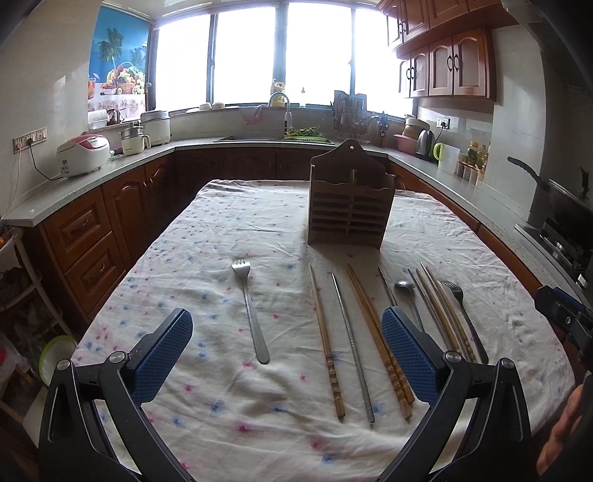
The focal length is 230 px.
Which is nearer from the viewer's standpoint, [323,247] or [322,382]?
[322,382]

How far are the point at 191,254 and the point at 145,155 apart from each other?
46.23 inches

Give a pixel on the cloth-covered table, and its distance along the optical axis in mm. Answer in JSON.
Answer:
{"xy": [230, 223], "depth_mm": 471}

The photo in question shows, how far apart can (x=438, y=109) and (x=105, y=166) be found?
240.1cm

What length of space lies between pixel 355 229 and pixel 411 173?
84.1cm

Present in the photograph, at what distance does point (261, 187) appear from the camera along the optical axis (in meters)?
0.674

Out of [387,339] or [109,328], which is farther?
[109,328]

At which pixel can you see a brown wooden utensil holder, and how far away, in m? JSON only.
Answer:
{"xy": [348, 215], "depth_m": 0.381}

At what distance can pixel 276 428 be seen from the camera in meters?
0.150

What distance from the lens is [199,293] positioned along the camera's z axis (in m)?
0.291

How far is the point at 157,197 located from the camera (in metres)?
1.250

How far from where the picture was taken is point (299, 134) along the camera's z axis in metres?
1.437

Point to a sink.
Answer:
[273,139]

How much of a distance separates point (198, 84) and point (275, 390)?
7.975 ft

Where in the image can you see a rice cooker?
[83, 154]

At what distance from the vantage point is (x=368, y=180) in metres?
0.399

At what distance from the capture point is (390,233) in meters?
0.459

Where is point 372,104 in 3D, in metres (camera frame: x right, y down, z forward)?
(0.810, -1.291, 1.725)

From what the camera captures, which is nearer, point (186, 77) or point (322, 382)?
point (322, 382)

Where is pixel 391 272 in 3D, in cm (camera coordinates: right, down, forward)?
(17.4, 4.7, 34.5)

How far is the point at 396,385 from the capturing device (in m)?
0.181
